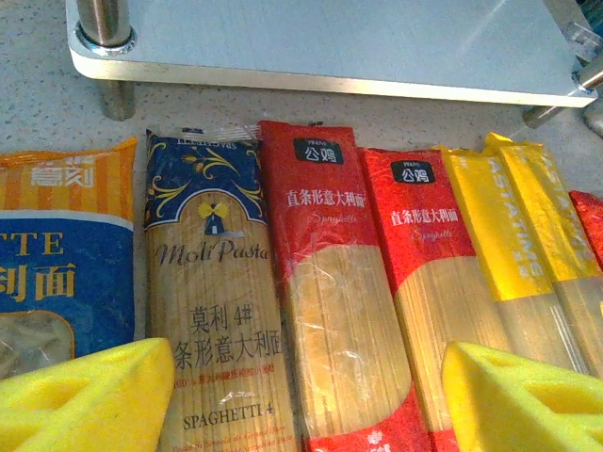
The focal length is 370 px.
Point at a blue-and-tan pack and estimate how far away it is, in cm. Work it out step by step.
Position in the image: (221, 312)
Edge pixels: (148, 299), (274, 286)
Size in pixels = √((274 - 148)² + (299 - 286)²) = 127 px
True size ≈ 7.3 cm
Distance = focal length · true size / size in pixels = 370 · 7.3 / 127 = 21.3 cm
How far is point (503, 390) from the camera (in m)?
0.066
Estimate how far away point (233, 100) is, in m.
0.302
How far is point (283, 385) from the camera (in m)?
0.205
